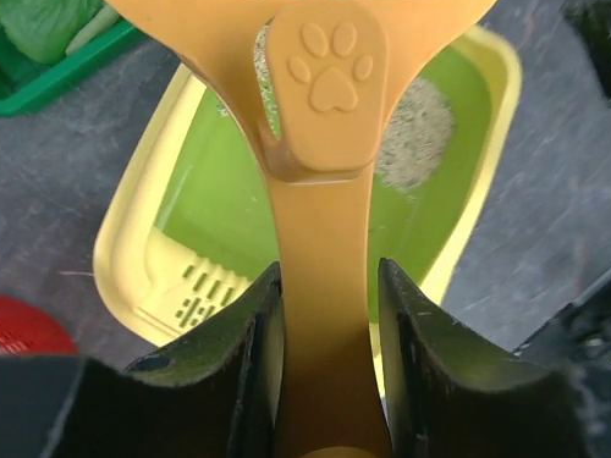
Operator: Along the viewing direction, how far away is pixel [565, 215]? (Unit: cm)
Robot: 54.3
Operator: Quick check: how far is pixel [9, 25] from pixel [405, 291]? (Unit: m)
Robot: 0.409
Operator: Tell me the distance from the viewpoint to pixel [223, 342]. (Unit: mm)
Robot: 87
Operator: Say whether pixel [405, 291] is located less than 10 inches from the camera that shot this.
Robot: Yes
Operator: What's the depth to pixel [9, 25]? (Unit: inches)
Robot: 15.1
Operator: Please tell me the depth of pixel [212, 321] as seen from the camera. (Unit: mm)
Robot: 100
